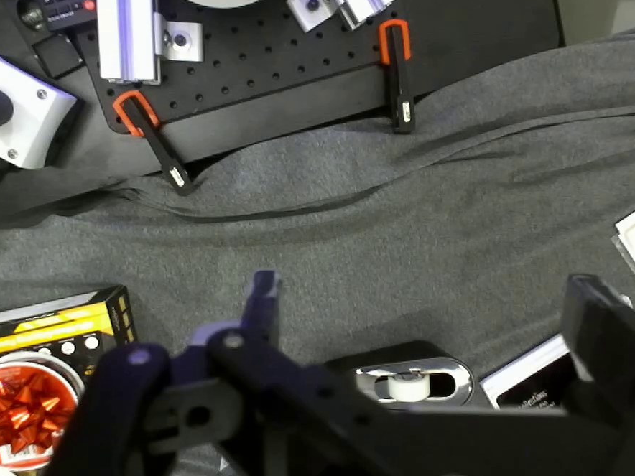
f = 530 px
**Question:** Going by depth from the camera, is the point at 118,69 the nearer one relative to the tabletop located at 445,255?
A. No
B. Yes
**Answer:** B

